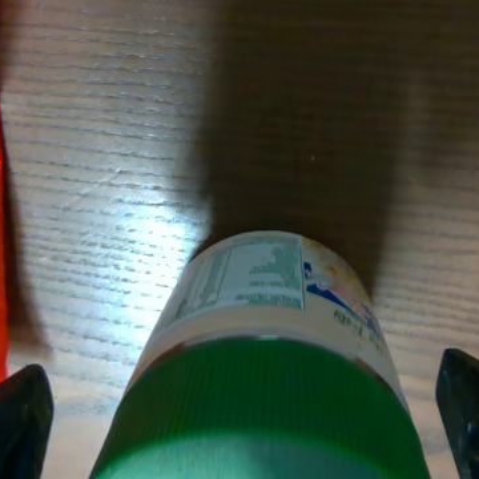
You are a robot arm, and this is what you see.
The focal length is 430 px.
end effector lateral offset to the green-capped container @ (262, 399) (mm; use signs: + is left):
-5
